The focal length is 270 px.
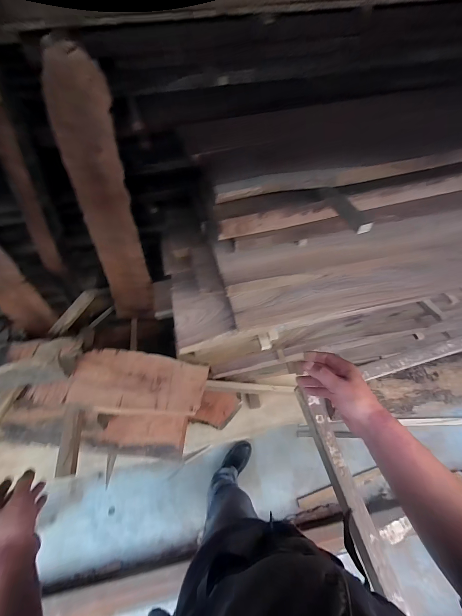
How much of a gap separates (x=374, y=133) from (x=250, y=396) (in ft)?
3.707

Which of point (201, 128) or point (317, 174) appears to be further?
point (201, 128)

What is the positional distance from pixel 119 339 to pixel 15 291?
525 millimetres

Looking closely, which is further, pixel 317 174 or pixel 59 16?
pixel 59 16

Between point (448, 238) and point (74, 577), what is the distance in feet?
6.410

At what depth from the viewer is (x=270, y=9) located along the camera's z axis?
0.873 m

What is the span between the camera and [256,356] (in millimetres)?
1176

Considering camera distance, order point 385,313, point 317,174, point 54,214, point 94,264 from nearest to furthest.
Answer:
point 317,174, point 54,214, point 385,313, point 94,264

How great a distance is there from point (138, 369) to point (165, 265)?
38.9 centimetres

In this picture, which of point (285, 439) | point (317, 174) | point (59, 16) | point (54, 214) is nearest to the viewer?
point (317, 174)

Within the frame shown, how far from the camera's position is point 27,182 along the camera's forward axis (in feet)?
3.077

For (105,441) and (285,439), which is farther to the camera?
(285,439)

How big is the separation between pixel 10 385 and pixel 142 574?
100.1 cm

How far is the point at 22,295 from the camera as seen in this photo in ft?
4.120

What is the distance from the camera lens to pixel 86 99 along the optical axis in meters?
0.829

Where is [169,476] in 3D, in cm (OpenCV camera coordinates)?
(-30.3, 83.1, 131.2)

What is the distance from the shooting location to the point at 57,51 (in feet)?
2.484

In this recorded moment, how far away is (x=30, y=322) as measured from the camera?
4.152 feet

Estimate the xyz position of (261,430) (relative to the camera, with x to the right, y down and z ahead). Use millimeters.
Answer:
(152, 613, 1331)

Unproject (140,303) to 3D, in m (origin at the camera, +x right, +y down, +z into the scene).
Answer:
(-0.469, -0.022, 1.387)

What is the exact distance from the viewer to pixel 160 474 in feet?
4.281

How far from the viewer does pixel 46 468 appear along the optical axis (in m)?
1.129

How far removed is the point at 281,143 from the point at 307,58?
1.178 feet
